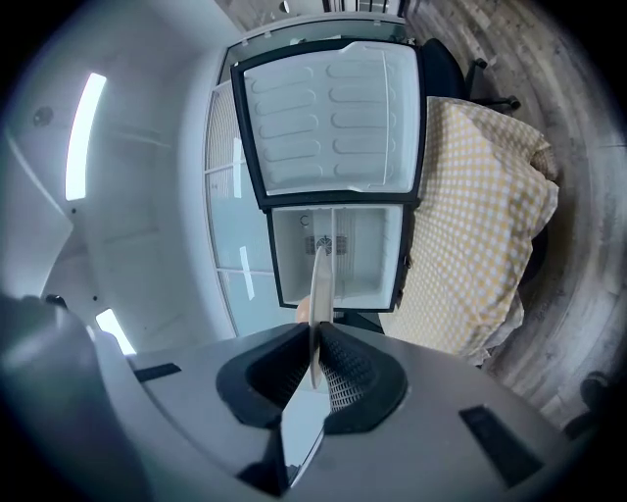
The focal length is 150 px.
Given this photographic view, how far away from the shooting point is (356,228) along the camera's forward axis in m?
0.649

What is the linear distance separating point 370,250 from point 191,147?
2.197 metres

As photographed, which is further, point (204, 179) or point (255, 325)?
point (255, 325)

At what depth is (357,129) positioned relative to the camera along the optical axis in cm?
27.4

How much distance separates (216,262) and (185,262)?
0.627 m

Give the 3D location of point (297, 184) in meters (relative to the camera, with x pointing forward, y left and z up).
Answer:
(0.378, 0.046, 0.180)

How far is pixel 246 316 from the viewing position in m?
1.700

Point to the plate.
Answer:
[319,279]

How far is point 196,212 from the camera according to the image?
1442mm

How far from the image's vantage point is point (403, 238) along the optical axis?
43.2 cm

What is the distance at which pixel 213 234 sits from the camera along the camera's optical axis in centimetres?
148.0

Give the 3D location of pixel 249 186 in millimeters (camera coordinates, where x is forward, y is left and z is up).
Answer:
(1258, 609, 606)

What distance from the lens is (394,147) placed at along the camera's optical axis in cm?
27.4

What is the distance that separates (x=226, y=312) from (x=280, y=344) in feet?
7.125

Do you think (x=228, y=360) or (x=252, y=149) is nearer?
(x=228, y=360)

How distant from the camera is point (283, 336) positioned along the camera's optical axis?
77 mm

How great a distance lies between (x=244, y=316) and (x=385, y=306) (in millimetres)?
1777

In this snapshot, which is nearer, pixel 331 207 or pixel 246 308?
pixel 331 207
